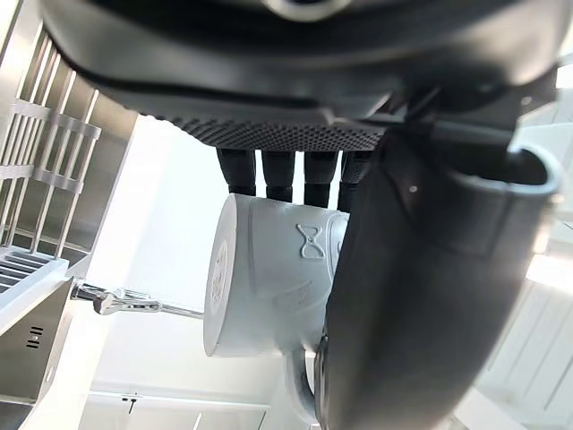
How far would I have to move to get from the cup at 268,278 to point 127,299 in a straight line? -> That's roughly 0.54 meters.
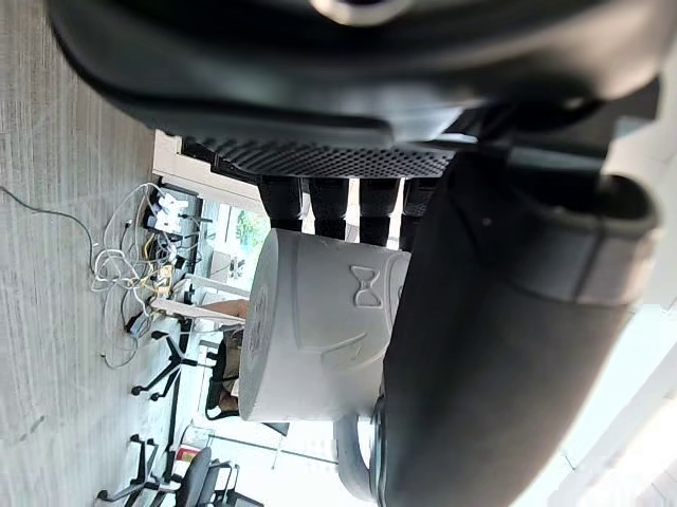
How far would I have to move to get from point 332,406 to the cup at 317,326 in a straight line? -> That's roughly 0.03 meters.
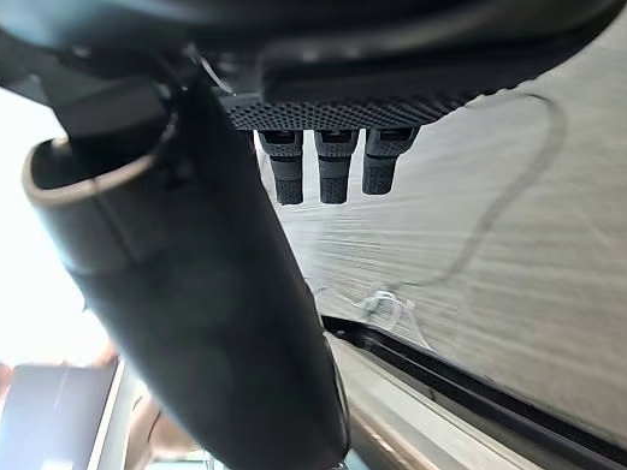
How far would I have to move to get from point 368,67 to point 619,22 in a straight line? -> That's roughly 1.00 meters.
